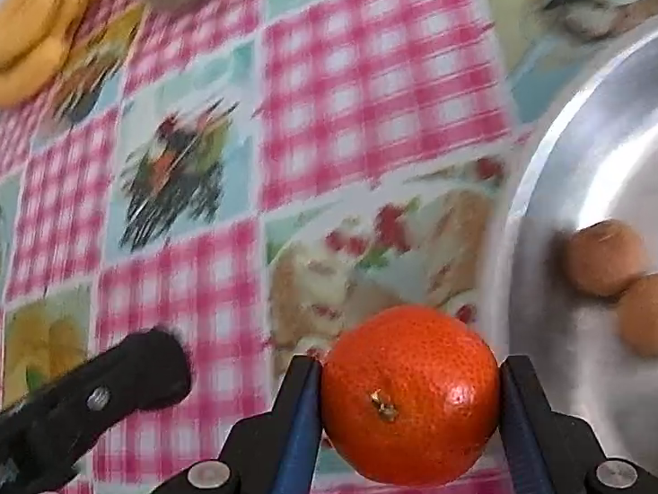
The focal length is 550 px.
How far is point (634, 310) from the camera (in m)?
0.164
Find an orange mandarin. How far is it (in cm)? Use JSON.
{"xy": [413, 397], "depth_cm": 10.4}
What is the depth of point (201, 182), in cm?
28.7
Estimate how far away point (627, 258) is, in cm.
16.9
